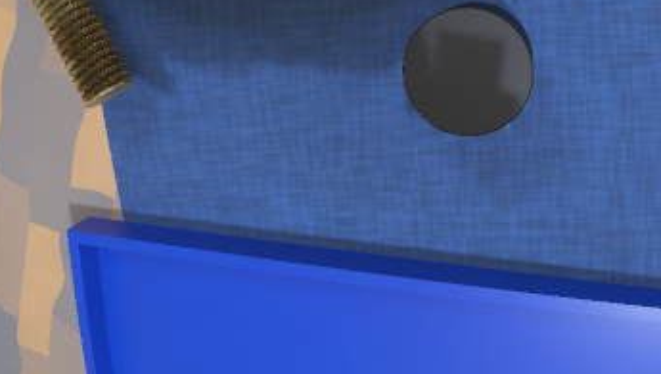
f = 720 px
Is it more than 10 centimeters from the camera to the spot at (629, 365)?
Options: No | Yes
Yes
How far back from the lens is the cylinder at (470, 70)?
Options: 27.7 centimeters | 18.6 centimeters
18.6 centimeters
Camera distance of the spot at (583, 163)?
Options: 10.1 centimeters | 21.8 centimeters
21.8 centimeters
